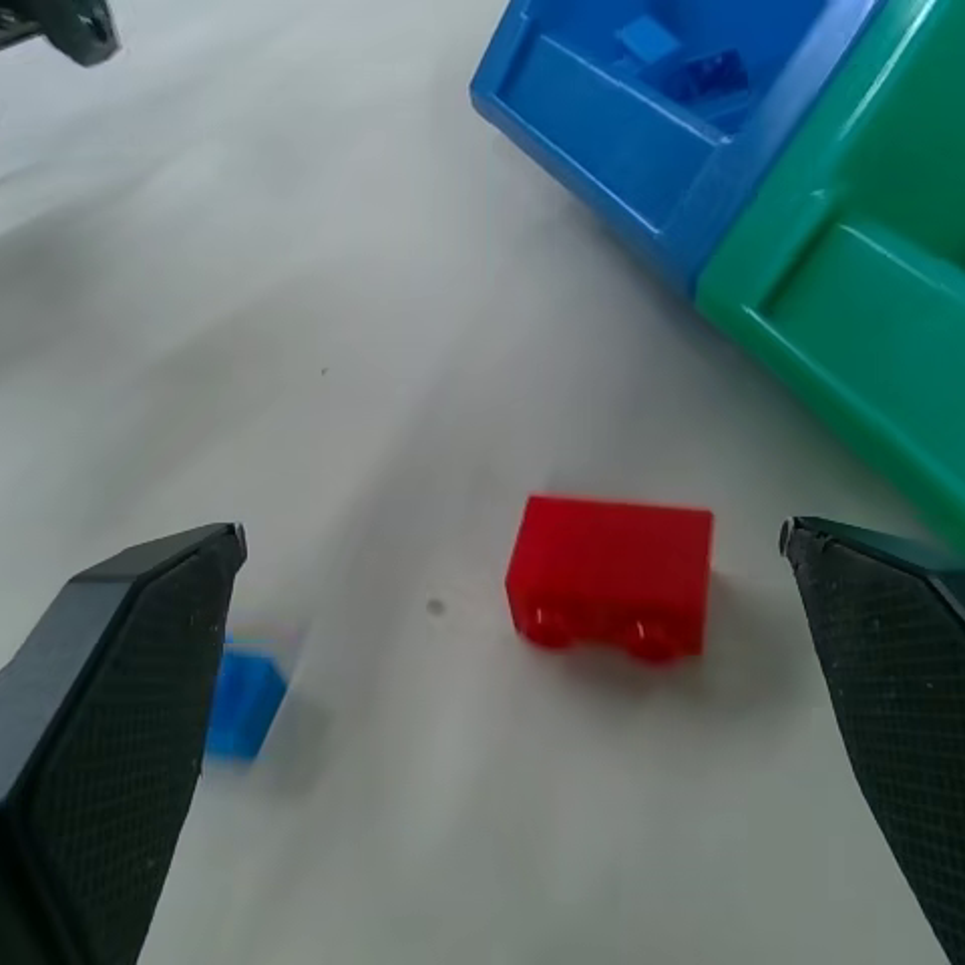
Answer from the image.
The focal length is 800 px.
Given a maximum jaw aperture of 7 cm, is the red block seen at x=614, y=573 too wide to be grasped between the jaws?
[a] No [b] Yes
a
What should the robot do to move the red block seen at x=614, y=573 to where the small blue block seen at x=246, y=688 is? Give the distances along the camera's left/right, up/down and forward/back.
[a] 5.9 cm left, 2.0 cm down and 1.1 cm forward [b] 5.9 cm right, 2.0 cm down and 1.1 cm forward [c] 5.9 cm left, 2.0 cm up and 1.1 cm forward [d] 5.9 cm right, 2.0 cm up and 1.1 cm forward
a
